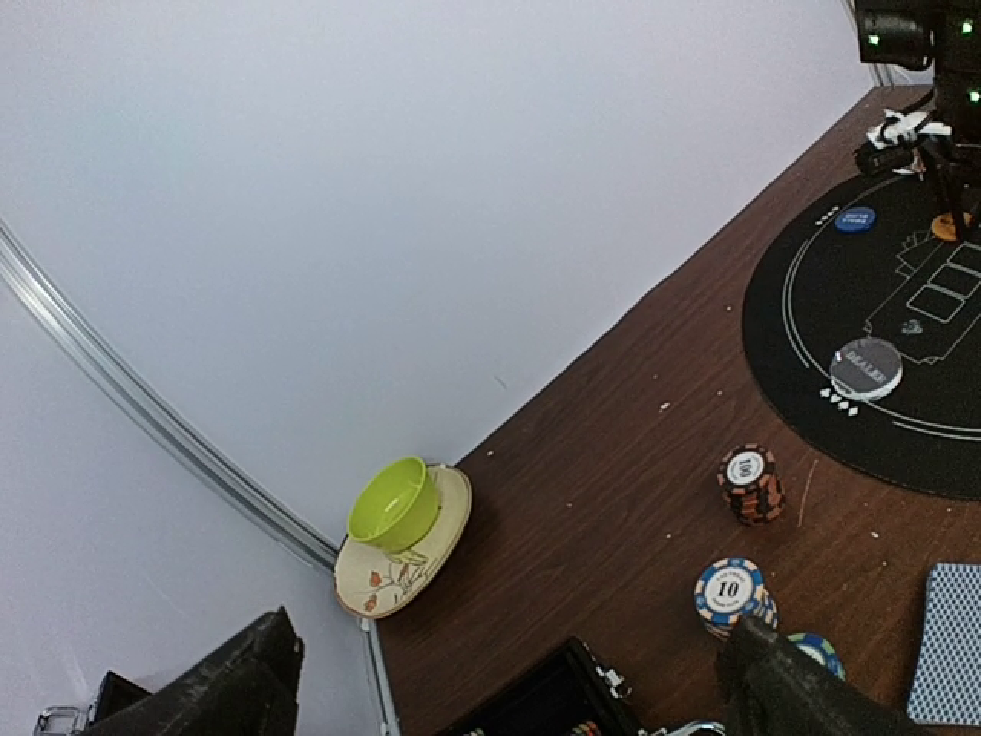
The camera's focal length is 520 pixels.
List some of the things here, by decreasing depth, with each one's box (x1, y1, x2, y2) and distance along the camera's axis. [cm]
green bowl: [348, 457, 438, 554]; 55.9 cm
cream floral plate: [334, 465, 472, 619]; 51.7 cm
blue round button: [835, 207, 877, 233]; 45.6 cm
black round poker mat: [743, 175, 981, 498]; 41.7 cm
poker chip stack: [717, 443, 786, 526]; 30.1 cm
poker chip stack: [694, 558, 779, 641]; 24.9 cm

